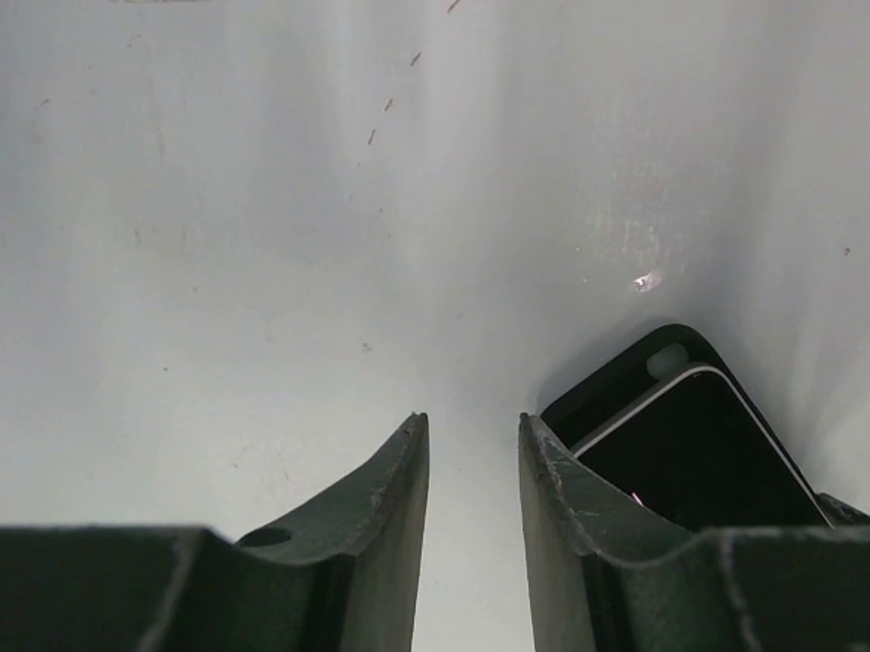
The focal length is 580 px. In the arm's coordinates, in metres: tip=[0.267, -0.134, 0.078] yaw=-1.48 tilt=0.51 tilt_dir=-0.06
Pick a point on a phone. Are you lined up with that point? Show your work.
Phone: pixel (691, 449)
Where the gripper would land: (459, 339)
Gap right in the picture ≈ 0.090 m
Gap up in the picture ≈ -0.045 m
Picture right, in the arm's axes = (cos(yaw), sin(yaw)) = (cos(-1.48), sin(-1.48)) = (0.091, -0.996)
Picture up, in the arm's axes = (-sin(yaw), cos(yaw)) = (0.996, 0.091)
Move = gap right × picture right + gap up × picture up = 0.090 × (0.091, -0.996) + (-0.045) × (0.996, 0.091) = (-0.037, -0.094) m
Target = tip + move = (0.267, -0.134) + (-0.037, -0.094) = (0.230, -0.228) m
Length of the move = √((-0.037)² + (-0.094)²) = 0.101 m
Lined up (within 0.02 m)? 0.101 ≥ 0.02, so no
